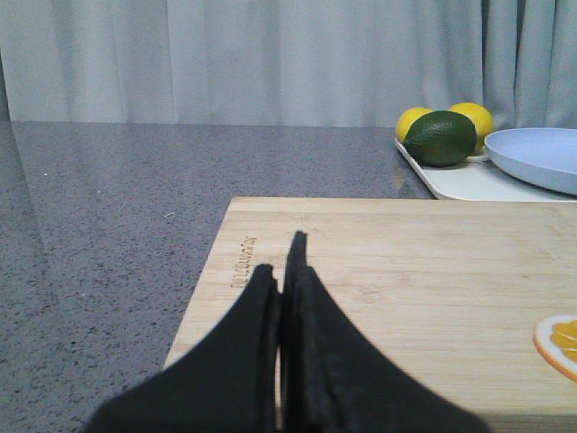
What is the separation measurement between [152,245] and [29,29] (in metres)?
0.563

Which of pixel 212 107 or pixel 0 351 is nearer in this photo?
pixel 0 351

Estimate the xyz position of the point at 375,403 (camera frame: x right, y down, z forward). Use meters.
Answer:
(0.012, 0.026, 0.064)

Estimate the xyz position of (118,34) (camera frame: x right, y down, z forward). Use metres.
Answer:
(-0.272, -0.290, 0.713)

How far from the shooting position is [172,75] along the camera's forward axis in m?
0.741

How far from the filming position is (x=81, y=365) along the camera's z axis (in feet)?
0.781

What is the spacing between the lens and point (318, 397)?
69 millimetres

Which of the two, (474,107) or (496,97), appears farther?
(496,97)

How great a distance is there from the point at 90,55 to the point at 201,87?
184 mm

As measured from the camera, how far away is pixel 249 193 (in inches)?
18.52

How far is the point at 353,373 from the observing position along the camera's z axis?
7.2 cm

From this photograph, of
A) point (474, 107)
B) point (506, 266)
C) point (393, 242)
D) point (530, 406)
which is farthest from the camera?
point (474, 107)

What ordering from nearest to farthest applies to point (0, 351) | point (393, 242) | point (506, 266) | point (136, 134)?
1. point (0, 351)
2. point (506, 266)
3. point (393, 242)
4. point (136, 134)

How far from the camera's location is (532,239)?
0.338 m

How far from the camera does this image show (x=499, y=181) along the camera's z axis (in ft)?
1.638

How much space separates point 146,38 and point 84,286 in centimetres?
53.5

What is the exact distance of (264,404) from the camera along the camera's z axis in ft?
0.223

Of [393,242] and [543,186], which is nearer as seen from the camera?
[393,242]

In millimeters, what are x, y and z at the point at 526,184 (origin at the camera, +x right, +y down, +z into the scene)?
(258, -35, 491)

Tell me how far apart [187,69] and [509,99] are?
53.5 cm

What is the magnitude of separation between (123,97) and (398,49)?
463 millimetres

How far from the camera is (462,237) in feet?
1.112

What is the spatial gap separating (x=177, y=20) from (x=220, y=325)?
0.717m
